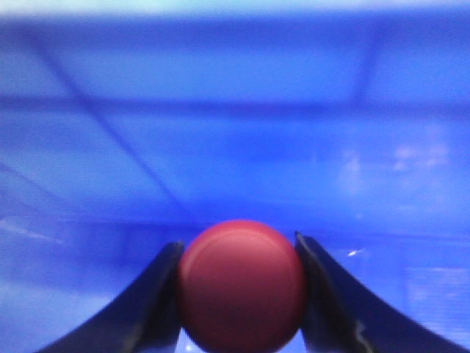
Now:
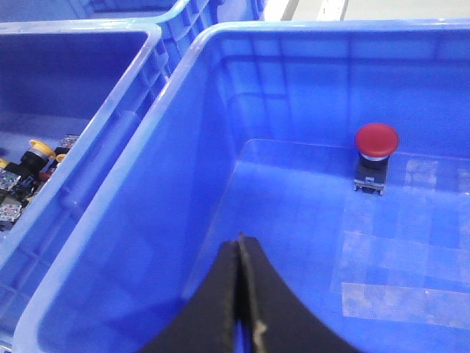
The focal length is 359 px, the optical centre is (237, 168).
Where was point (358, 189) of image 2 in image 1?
hidden
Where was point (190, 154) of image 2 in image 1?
out of view
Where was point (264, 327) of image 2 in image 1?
on the gripper
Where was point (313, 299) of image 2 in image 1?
out of view
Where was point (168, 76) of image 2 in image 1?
out of view
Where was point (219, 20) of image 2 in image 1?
out of view
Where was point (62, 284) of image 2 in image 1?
out of view
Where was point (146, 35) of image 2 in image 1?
out of view
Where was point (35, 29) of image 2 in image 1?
out of view
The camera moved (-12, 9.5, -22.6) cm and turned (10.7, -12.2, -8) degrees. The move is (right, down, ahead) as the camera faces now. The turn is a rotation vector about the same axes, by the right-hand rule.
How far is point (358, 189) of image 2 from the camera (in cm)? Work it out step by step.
Same point in image 1: hidden, so can't triangulate
Estimated depth: about 38.5 cm
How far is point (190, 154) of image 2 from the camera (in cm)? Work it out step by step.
Same point in image 1: out of view, so can't triangulate
Estimated depth: about 33.7 cm
